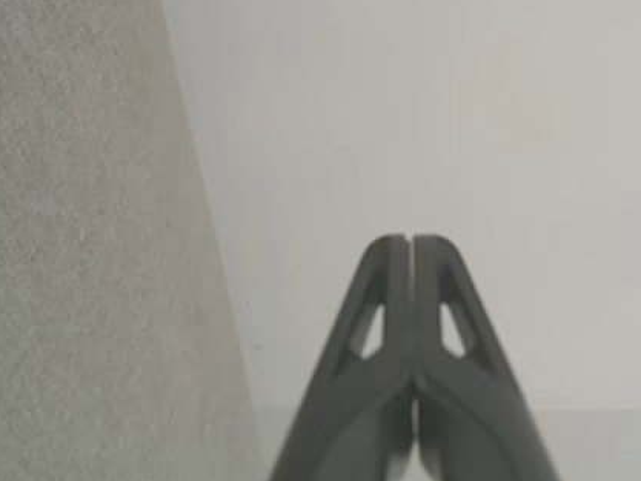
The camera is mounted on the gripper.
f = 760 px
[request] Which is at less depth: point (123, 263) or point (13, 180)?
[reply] Point (13, 180).
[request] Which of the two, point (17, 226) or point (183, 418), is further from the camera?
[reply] Point (183, 418).
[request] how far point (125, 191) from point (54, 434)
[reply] Roughly 81 mm.
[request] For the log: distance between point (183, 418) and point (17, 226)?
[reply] Roughly 146 mm.
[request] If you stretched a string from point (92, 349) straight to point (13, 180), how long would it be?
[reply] Roughly 68 mm.
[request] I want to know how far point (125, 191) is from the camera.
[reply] Roughly 274 mm.
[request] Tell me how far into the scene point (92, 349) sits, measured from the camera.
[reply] Roughly 259 mm.
